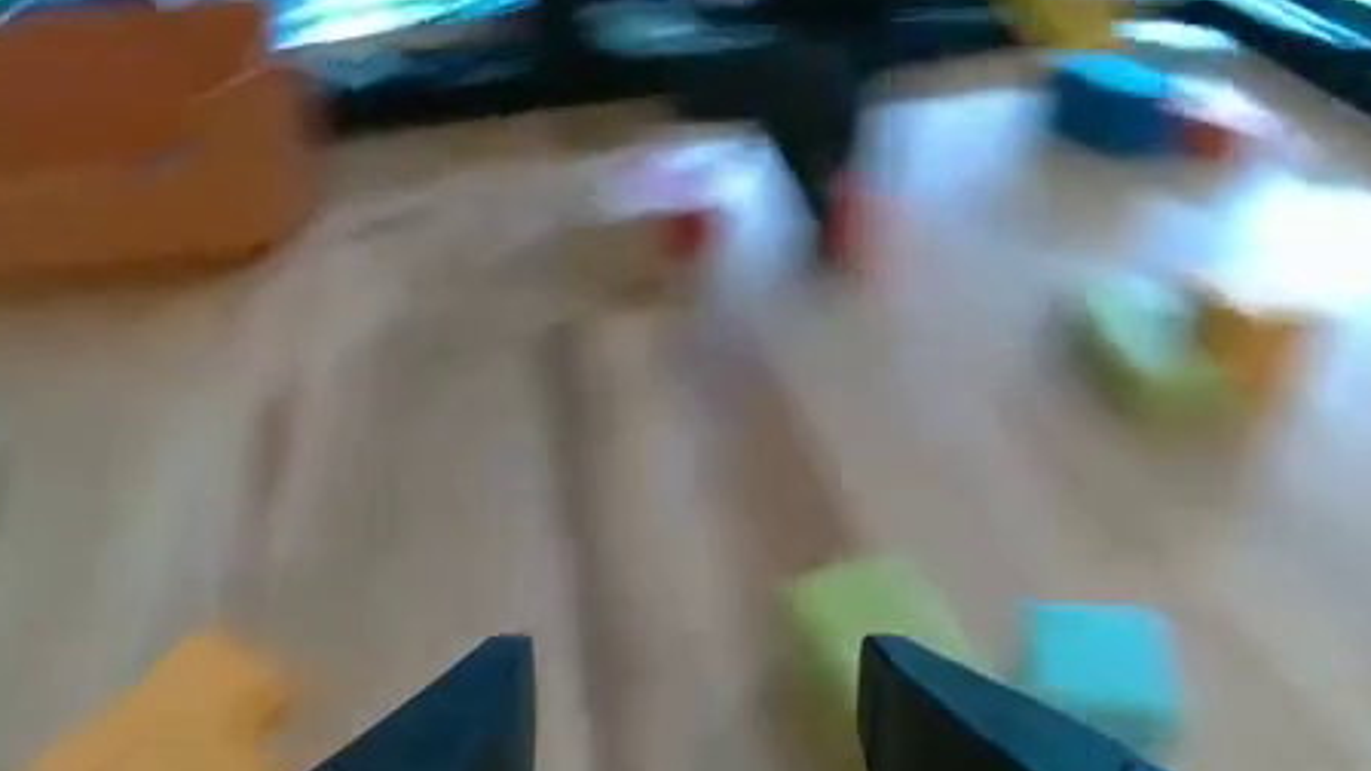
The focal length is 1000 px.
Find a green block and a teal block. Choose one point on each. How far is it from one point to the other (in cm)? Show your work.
Green block: at (1158, 374), depth: about 31.3 cm
Teal block: at (1103, 668), depth: about 21.5 cm
Gap across the image: about 10.1 cm
Depth gap = 31.3 - 21.5 = 9.8 cm
Total distance = sqrt(gap across the image^2 + depth gap^2) = sqrt(10.1^2 + 9.8^2) = 14.1 cm
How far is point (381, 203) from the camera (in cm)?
47.4
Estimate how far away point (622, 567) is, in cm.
28.8
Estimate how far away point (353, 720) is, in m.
0.255
